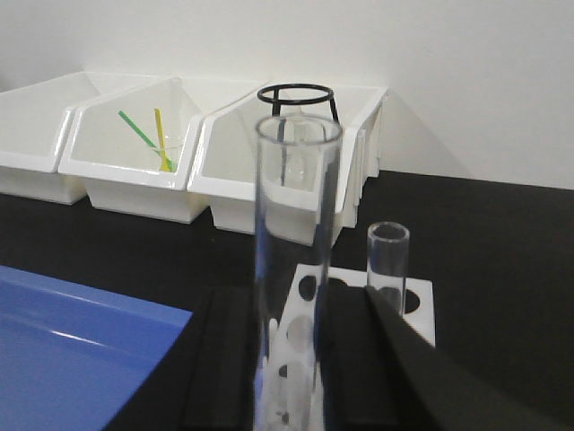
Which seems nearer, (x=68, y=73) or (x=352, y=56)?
(x=352, y=56)

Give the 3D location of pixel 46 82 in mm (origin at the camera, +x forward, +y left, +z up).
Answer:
(631, 337, 170)

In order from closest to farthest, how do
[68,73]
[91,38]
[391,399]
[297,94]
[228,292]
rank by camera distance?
[391,399]
[228,292]
[297,94]
[91,38]
[68,73]

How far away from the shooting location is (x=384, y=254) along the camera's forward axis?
16.9 cm

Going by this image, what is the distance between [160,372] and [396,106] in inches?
21.05

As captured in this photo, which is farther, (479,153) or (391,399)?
(479,153)

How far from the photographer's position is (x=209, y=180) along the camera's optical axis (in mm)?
427

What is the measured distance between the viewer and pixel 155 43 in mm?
640

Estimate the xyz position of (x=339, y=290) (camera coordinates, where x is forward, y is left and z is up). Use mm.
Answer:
(105, -13, -21)

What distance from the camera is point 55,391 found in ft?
0.940

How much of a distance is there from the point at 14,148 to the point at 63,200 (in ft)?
0.424

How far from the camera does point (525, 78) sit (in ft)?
1.649

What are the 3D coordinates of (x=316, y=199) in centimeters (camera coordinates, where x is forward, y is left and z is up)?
(9.3, -0.7, 0.1)

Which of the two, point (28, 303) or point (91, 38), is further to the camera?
point (91, 38)

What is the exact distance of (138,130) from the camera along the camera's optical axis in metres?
0.519

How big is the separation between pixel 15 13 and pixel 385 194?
0.636 metres

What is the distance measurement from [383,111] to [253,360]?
0.521 m

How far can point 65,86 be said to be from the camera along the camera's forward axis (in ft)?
2.160

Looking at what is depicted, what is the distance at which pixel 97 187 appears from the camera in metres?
0.498

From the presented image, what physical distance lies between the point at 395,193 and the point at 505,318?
22.4 centimetres

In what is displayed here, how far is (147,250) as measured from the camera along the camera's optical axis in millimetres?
439

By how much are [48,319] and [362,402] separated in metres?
0.326

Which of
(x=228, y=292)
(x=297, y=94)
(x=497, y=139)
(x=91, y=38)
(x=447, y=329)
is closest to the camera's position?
(x=228, y=292)
